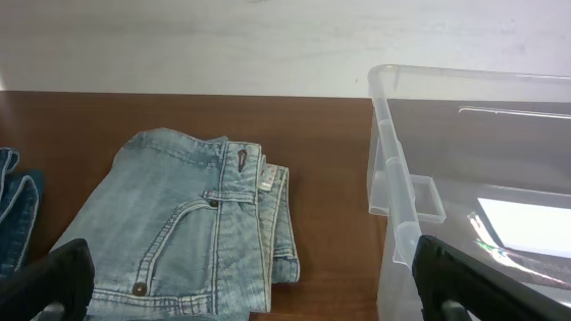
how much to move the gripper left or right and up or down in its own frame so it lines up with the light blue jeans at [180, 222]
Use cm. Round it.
It's 7 centimeters left and 13 centimeters down.
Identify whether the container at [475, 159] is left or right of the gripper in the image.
The container at [475, 159]? right.
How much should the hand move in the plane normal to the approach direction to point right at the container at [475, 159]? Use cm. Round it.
It's 26 centimeters right and 12 centimeters down in the gripper's frame.
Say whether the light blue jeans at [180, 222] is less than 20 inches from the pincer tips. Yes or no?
yes
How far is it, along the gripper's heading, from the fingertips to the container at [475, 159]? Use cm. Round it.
Around 26 centimeters forward.
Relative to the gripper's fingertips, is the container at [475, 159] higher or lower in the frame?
In the frame, the container at [475, 159] appears higher than the gripper's fingertips.
